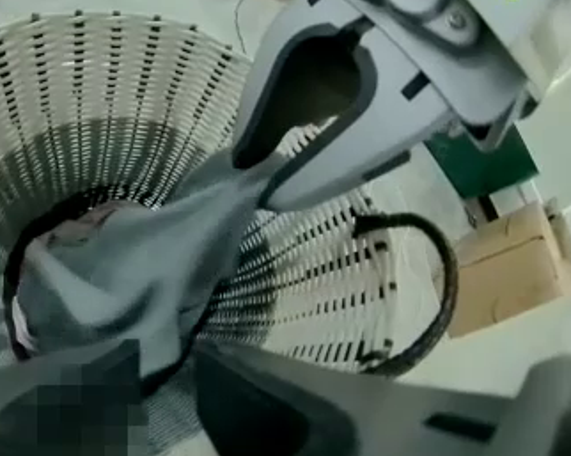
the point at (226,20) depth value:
111.5 centimeters
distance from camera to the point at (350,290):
23.9 centimeters
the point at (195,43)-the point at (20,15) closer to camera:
the point at (195,43)
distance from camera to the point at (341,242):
25.9 centimeters
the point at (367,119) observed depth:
11.4 centimeters
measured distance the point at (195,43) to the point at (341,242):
24.7 centimeters
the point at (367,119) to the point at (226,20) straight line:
142.8 centimeters
